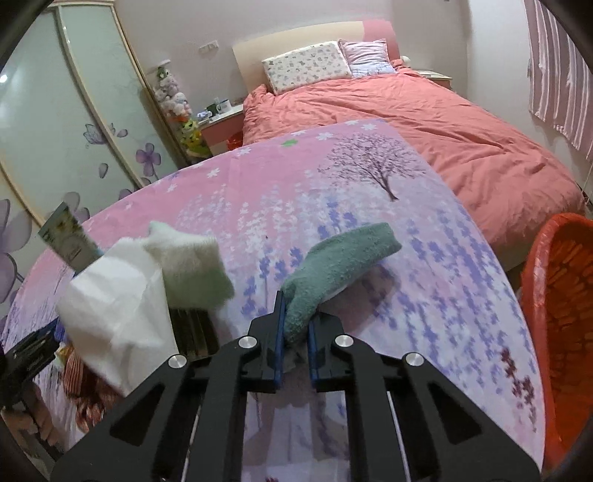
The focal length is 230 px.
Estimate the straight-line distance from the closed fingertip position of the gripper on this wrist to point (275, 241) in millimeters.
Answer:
64

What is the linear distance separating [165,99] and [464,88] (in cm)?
320.7

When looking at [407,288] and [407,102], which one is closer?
[407,288]

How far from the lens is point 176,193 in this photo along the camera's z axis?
0.938 ft

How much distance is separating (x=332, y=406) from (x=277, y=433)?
1.35 inches

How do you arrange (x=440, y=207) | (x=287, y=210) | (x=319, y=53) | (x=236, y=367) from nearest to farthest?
(x=236, y=367)
(x=440, y=207)
(x=287, y=210)
(x=319, y=53)

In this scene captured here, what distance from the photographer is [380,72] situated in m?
1.399

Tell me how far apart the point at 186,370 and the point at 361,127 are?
32.3 cm

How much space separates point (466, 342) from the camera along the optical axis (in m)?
0.094

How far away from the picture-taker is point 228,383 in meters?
0.057

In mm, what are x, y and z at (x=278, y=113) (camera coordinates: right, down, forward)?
(-99, -731, 1167)

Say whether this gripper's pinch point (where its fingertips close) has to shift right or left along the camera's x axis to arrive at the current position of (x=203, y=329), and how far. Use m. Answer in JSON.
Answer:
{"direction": "left", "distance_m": 0.065}

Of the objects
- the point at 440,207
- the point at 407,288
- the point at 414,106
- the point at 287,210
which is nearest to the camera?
the point at 407,288

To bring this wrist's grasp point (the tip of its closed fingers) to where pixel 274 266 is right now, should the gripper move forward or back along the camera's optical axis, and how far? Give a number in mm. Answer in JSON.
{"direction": "forward", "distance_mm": 35}

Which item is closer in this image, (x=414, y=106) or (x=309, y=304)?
(x=309, y=304)

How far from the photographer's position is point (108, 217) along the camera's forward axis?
0.332 meters

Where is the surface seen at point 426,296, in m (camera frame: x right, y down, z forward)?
(0.079, 0.034, 0.120)

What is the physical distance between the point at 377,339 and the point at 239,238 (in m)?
0.135

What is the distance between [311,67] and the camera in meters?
1.421

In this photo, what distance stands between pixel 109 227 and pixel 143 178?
1453 millimetres

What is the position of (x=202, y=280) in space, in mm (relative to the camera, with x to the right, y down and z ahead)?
(-48, 20, 110)

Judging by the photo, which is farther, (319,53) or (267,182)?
(319,53)

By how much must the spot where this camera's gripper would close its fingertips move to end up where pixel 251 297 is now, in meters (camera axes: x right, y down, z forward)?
(-0.032, 0.002, 0.022)

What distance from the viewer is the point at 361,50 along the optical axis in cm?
138.0

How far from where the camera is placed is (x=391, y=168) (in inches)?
8.10

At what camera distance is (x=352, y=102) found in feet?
3.463

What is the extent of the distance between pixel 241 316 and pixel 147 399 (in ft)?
0.322
